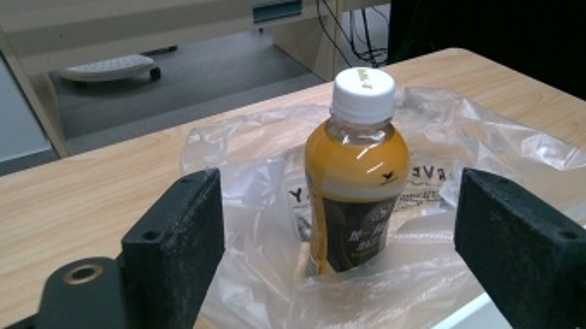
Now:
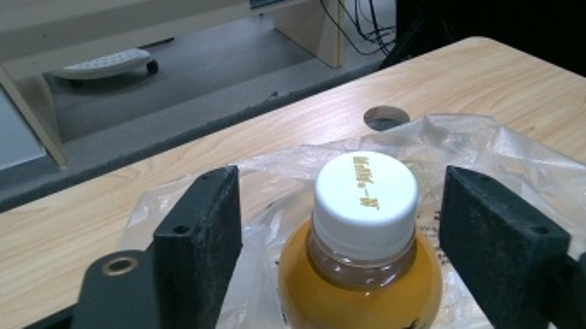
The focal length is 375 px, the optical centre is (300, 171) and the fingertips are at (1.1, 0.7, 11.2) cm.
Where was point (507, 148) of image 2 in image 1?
[467, 113]
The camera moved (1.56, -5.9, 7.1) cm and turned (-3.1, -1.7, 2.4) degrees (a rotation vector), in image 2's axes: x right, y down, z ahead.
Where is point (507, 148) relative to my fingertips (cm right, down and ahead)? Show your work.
In image 1: (467, 113)
Lens distortion: small
Corrected for the turn = (467, 113) rotated by (3.1, 1.7, -2.4) degrees = (479, 84)
Shift in y = 84 - 148 = -64 px
Pixels from centre = 84 - 171 = -87 px
Depth = (focal length * move down - pixels from centre * move ahead) / shift = (375 * (-5.9) - (-87) * 7.1) / (-64) = (-2212.5 - (-617.7)) / (-64) = -1594.8 / (-64) = 24.9 cm
Right of the camera = (x - centre x) * depth / focal length = (507 - 300) * 24.9 / 375 = 13.7 cm
Down from the camera = (y - centre y) * depth / focal length = (148 - 171) * 24.9 / 375 = -1.5 cm
From the fingertips = (right, down, depth) - fingertips = (13.7, -1.5, 24.9) - (1.1, 0.7, 11.2) = (12.6, -2.2, 13.7) cm
Would the fingertips close on that exact spot? no
